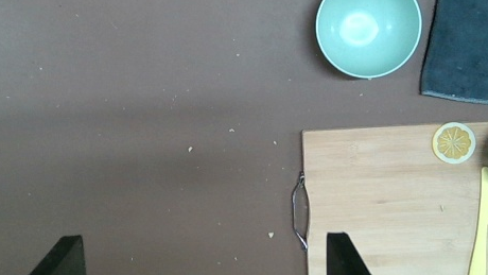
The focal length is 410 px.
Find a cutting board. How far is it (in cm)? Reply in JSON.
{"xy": [378, 187], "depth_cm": 57.4}
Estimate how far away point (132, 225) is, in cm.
60.9
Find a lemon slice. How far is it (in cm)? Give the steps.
Location: (454, 141)
Opposite edges: (439, 158), (468, 128)
Span in the image = sqrt((468 - 439)^2 + (158 - 128)^2) = 42 px
Real span ≈ 5.6 cm
Depth = focal length * real span / span in the image = 410 * 5.6 / 42 = 54.7 cm
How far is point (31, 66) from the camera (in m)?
0.59
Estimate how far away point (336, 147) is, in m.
0.57
